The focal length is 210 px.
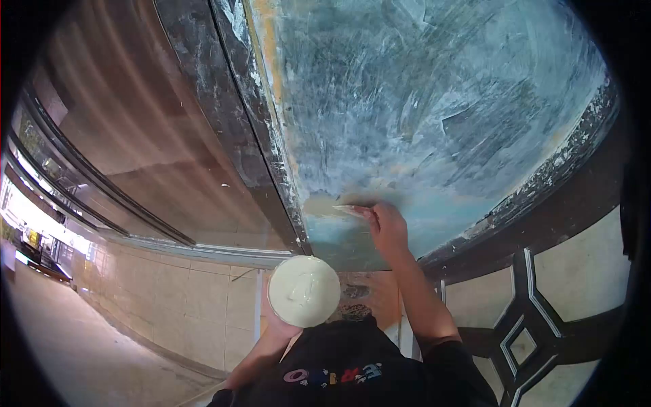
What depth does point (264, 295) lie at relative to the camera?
15.55 inches

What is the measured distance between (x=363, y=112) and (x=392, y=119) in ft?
0.14

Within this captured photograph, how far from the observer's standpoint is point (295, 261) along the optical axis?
0.44 meters

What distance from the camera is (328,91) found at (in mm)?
225

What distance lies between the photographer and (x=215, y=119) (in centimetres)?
27.4

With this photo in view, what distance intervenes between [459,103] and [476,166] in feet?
0.59

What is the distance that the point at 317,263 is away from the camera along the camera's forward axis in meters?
0.43

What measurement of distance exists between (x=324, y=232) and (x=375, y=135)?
1.398 feet

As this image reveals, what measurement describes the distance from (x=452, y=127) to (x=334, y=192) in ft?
0.89

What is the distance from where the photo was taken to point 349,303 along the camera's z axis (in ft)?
4.24

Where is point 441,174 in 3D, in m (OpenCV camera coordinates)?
(0.248, -0.064, 0.360)

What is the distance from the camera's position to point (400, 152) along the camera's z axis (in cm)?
31.6

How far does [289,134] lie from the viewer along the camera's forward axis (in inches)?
11.63

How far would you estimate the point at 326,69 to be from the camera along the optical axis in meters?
0.20

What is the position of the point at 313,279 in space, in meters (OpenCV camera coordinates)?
(-0.009, 0.152, 0.421)

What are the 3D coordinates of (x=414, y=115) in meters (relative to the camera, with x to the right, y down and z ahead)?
(0.132, -0.125, 0.242)

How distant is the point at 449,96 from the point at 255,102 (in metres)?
0.26
